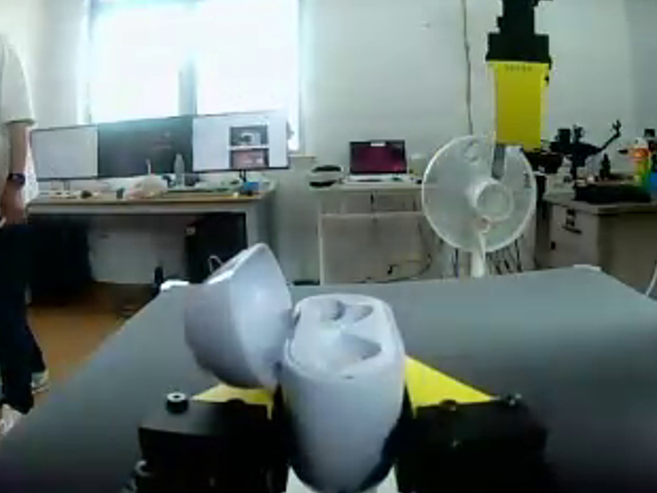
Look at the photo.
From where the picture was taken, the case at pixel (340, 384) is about 8.6 centimetres away.
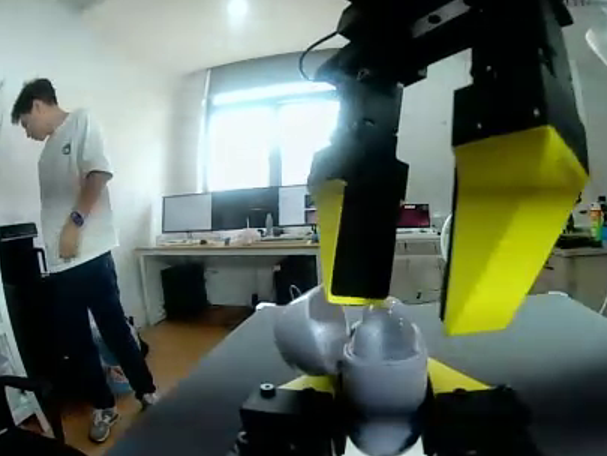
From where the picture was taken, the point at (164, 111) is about 294.3 centimetres away.
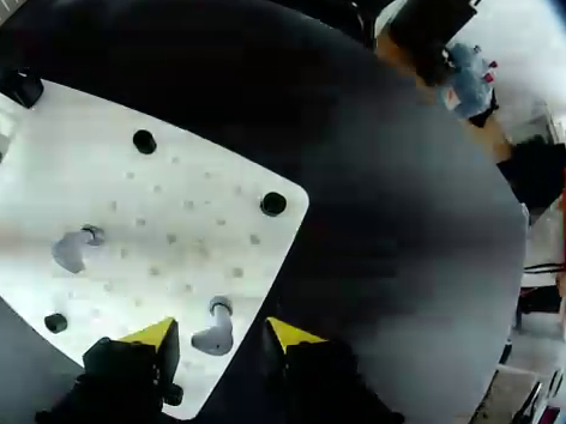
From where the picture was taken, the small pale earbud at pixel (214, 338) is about 9.3 centimetres away.
